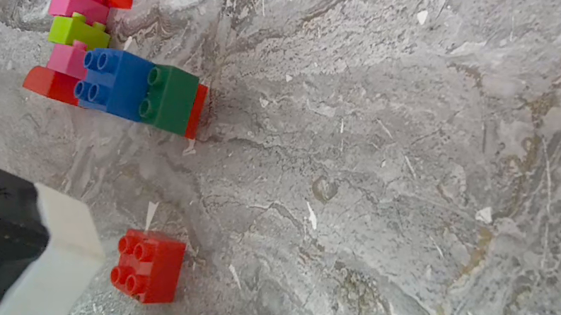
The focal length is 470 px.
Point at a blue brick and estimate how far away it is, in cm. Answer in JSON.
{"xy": [112, 89], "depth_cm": 24.9}
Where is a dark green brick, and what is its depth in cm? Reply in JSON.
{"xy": [173, 86], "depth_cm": 25.8}
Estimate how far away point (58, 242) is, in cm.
15.1
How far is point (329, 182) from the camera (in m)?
0.227
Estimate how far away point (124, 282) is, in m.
0.263
